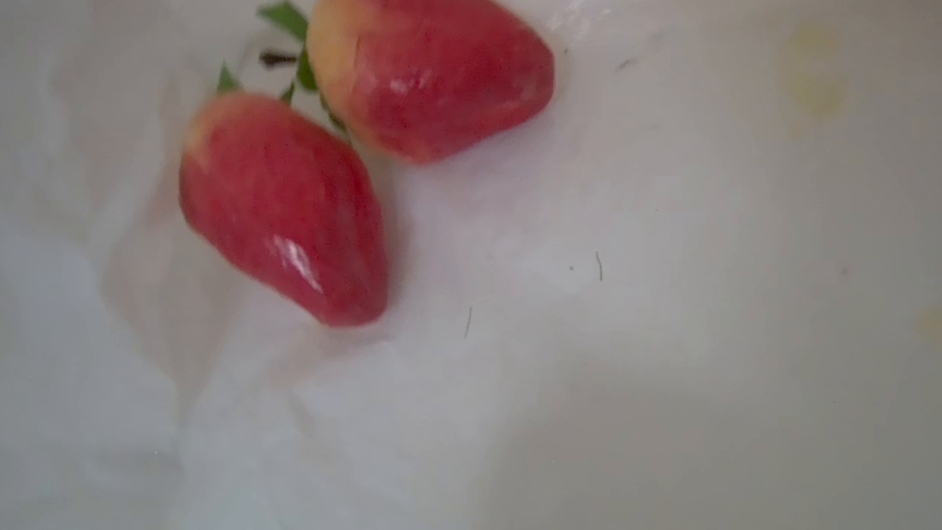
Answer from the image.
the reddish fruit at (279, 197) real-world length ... 7.0cm
